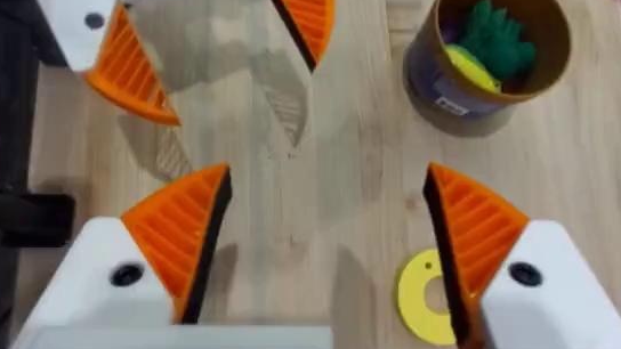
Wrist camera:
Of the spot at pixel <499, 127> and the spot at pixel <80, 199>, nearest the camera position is the spot at pixel <80, 199>.
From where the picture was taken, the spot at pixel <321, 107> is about 444 millimetres away.
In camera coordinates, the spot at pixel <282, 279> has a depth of 398 millimetres.
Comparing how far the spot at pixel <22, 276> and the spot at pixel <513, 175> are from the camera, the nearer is the spot at pixel <22, 276>.
